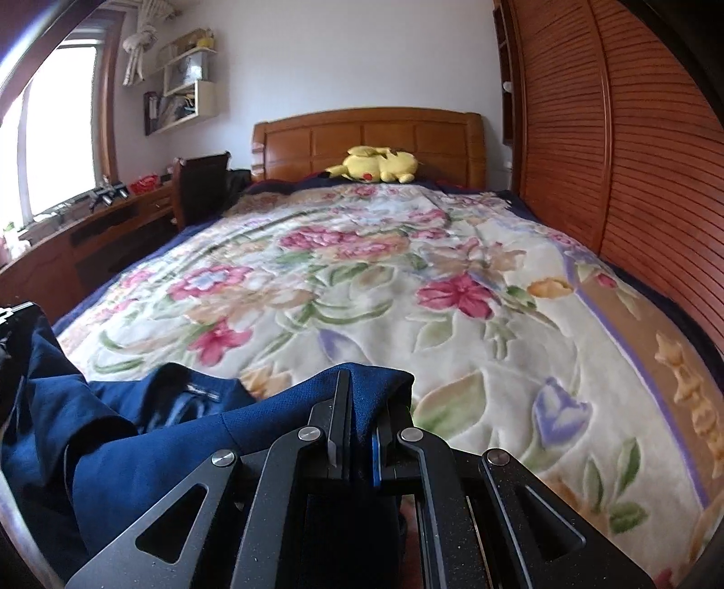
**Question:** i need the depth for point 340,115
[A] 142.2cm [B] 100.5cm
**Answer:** [A]

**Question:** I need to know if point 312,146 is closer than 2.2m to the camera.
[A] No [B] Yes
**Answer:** [B]

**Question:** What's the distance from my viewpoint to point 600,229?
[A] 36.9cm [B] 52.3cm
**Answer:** [B]

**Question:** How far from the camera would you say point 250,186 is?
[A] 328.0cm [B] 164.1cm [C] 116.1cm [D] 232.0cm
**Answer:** [B]

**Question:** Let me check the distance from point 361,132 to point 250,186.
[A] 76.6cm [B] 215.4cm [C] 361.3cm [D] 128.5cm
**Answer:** [A]

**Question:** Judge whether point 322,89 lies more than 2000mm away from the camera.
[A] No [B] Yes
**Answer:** [A]

